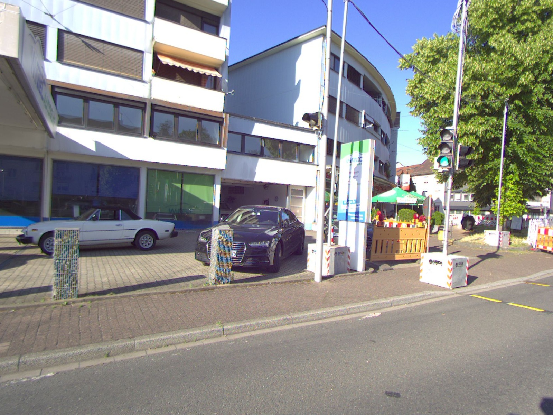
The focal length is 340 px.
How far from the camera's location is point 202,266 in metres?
7.62

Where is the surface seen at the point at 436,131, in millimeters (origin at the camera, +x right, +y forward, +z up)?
(3473, 7302, 1588)

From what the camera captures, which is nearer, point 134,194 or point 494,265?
point 494,265

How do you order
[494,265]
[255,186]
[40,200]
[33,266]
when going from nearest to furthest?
[33,266] → [494,265] → [40,200] → [255,186]

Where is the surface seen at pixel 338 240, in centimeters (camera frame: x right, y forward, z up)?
(159, 867, -83)

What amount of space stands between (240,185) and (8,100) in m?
17.1

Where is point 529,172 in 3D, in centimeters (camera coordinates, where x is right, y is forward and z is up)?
(1150, 1519, 153)

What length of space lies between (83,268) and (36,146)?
917 centimetres

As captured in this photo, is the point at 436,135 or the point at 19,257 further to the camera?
the point at 19,257

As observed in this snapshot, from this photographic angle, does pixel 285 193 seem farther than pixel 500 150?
Yes

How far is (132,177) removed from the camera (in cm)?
1603

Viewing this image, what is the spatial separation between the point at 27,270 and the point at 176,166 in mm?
10619

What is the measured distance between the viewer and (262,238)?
7.35 m

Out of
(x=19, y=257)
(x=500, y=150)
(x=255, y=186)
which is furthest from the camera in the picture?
(x=255, y=186)

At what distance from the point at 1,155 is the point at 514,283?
1773 cm

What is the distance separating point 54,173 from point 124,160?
277 cm

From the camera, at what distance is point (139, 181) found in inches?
634

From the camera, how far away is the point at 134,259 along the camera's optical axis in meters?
8.22

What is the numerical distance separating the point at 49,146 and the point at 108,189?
2785mm

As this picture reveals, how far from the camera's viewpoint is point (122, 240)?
10.1 meters

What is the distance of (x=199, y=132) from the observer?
2032cm

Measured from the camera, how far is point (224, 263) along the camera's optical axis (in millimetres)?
6205

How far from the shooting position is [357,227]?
8.10 metres
